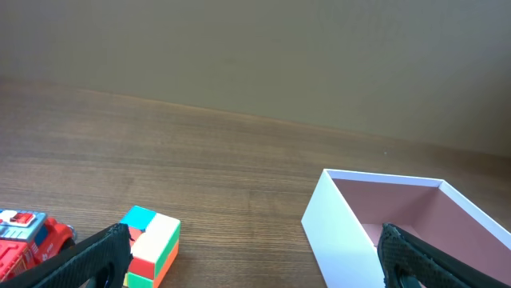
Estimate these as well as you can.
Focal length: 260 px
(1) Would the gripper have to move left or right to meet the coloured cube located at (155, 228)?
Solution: The coloured cube located at (155, 228)? left.
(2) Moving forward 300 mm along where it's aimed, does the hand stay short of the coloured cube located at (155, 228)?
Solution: nope
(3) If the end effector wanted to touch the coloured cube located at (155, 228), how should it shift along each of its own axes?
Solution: Move 91 mm to the left, 100 mm down and 107 mm forward.
